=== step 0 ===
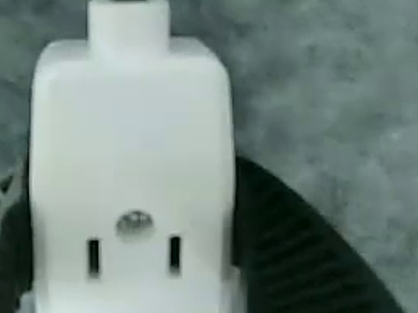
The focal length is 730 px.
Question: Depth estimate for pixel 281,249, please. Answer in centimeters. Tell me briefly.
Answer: Around 10.3 cm.

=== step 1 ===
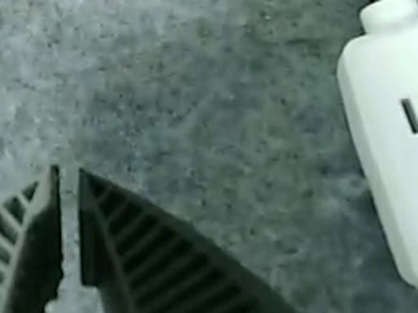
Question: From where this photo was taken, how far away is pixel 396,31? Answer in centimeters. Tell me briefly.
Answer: The camera is 14.5 cm from pixel 396,31.

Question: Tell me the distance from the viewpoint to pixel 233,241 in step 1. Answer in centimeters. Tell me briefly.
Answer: That's 15.9 cm.

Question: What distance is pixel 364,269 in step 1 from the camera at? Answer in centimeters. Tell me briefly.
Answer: Roughly 15.7 cm.

